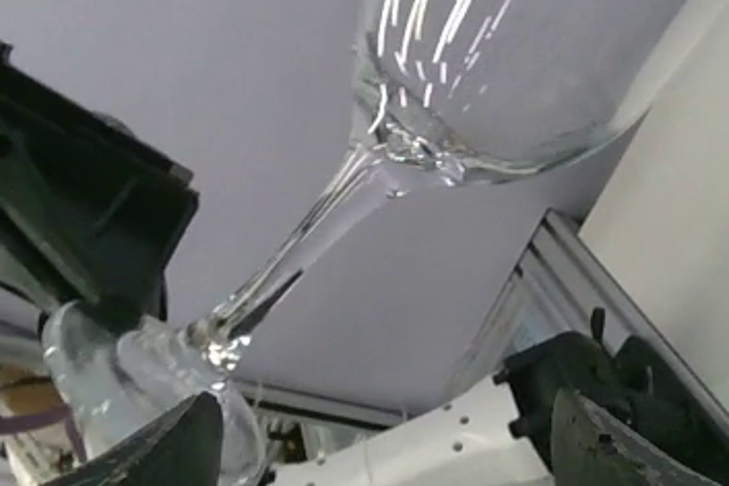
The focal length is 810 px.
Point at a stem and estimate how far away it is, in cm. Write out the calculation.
Pixel: (358, 189)
Edge pixels: (205, 357), (381, 160)
Apparent size = √((381 − 205)² + (357 − 160)²) = 264 px
Physical size ≈ 7.3 cm
Depth = focal length × physical size / apparent size = 810 × 7.3 / 264 = 22.4 cm
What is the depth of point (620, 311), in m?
0.70
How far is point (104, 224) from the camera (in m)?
0.27
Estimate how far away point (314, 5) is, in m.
0.68
